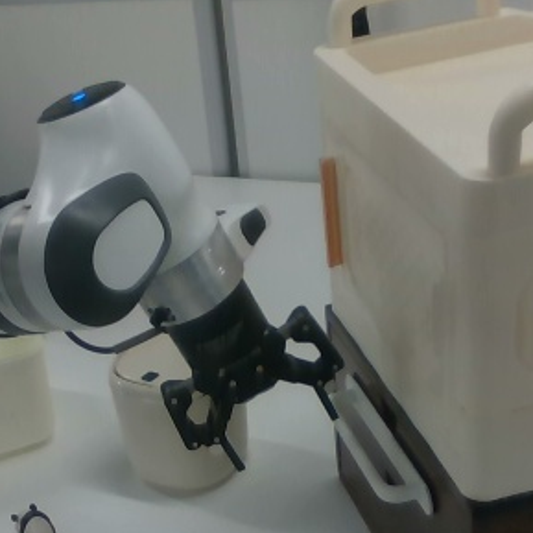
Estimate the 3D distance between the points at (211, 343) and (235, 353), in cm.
2.1
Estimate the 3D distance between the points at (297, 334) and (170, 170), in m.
0.190
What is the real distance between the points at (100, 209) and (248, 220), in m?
0.172
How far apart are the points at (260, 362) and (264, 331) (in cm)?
3.0
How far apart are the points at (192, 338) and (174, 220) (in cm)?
10.2
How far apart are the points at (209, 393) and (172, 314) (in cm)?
9.9
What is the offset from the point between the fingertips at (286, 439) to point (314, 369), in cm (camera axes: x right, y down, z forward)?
2.1, -5.9, -3.3
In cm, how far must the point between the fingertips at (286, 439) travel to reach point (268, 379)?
7.3
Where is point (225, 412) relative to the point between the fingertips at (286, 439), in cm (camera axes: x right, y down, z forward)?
-5.4, -2.4, -4.6
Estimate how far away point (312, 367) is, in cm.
94.5
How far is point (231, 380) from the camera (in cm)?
91.0
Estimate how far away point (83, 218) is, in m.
0.735
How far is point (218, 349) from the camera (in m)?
0.873
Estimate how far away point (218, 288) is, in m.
0.842
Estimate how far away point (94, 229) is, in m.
0.733
